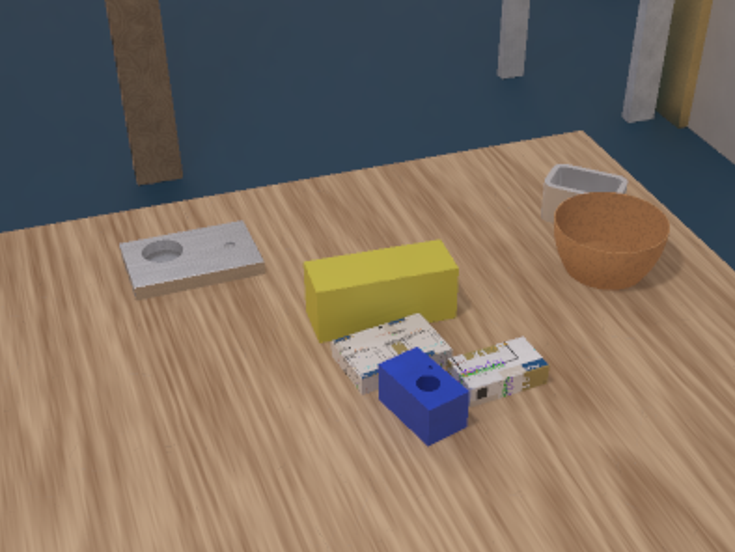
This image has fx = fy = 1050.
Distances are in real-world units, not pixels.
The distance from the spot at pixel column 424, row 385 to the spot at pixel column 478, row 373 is 57 millimeters.
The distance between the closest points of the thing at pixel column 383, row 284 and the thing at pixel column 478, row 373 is 78 millimeters.
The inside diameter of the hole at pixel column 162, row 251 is 43 millimeters.
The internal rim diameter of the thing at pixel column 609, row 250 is 119 millimeters.
